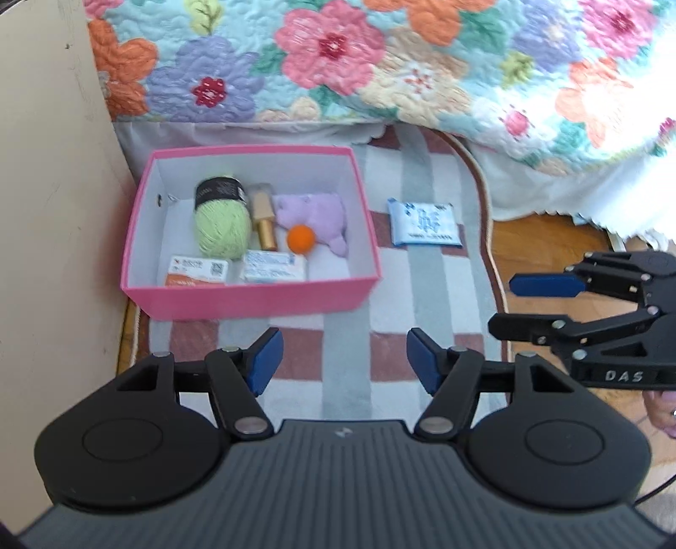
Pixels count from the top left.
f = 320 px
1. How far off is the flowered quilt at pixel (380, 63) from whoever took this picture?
~38.8 cm
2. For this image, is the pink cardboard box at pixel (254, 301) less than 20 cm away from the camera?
No
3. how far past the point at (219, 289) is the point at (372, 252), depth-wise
~5.8 cm
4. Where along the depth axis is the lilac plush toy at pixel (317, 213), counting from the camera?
~44.8 cm
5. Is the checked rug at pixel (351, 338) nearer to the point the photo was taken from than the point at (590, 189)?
Yes
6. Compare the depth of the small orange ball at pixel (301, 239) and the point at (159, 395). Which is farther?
The small orange ball at pixel (301, 239)
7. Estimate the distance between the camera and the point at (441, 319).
~45.6 cm
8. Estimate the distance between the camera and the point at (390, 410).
~37.7 cm
